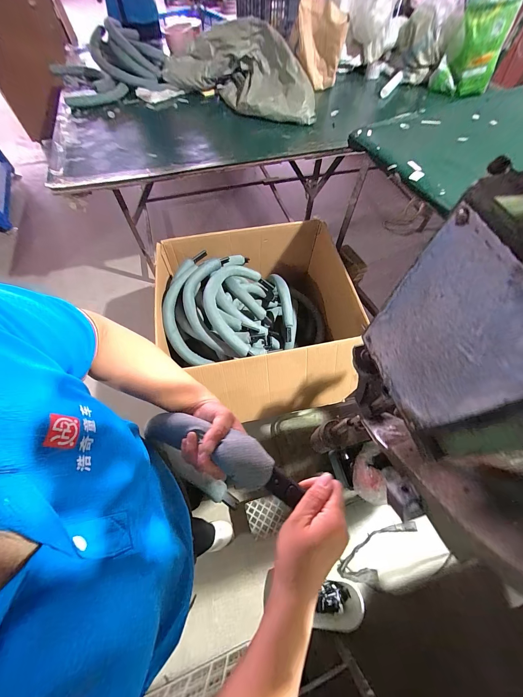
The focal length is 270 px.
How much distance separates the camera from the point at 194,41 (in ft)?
4.178

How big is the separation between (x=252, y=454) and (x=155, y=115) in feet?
5.875

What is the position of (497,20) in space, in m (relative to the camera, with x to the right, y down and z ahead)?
(0.986, -1.373, 1.135)

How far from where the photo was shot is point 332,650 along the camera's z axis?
0.883 m

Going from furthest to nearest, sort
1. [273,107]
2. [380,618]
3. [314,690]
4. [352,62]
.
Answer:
[352,62] → [273,107] → [380,618] → [314,690]

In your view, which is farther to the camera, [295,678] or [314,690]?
[314,690]

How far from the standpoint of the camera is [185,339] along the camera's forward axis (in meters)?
1.013

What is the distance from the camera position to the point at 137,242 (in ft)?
4.950

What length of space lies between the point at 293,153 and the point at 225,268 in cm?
58.1

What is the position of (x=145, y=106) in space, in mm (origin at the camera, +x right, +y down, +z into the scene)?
(-599, -1255, 1370)

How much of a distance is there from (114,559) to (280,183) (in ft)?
6.963

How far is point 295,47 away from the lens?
1241 mm

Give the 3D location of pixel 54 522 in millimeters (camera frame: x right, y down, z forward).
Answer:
(-130, 109, 166)

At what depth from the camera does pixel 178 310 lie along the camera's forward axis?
0.995 meters

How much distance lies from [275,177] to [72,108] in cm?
117.1

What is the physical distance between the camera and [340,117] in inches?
51.04

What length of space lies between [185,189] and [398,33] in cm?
133.1

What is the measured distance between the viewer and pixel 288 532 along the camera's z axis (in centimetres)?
27.6

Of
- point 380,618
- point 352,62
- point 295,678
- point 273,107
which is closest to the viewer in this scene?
point 295,678

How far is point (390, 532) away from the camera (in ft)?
3.808

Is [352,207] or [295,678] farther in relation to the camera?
[352,207]

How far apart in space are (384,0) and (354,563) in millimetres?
2433
